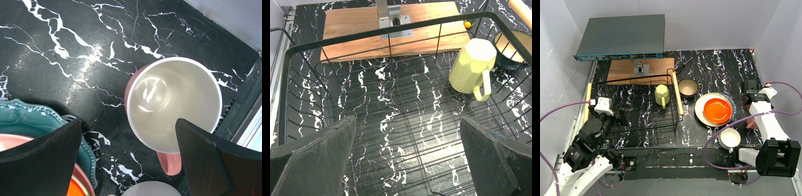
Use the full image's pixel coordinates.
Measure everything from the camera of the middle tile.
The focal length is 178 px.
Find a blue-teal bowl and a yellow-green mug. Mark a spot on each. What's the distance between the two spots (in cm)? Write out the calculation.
Blue-teal bowl: pixel (529, 42), depth ≈ 47.1 cm
Yellow-green mug: pixel (469, 65), depth ≈ 35.6 cm
Difference across the image ≈ 22.0 cm
Depth difference = 47.1 - 35.6 = 11.5 cm
Total distance = √(difference across the image² + depth difference²) = √(22.0² + 11.5²) = 24.8 cm
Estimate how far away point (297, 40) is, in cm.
53.3
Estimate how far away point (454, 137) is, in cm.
40.2
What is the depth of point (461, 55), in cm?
36.4
